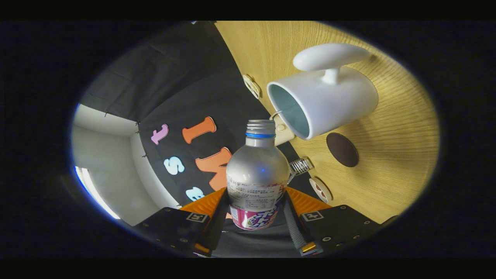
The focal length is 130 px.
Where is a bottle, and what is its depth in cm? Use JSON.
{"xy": [257, 171], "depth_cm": 9.9}
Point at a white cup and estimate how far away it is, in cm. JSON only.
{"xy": [324, 96], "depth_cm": 7.8}
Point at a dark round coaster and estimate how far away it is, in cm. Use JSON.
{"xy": [340, 145], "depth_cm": 20.3}
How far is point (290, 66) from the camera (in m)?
0.195
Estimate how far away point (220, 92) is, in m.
0.820
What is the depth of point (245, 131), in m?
0.842
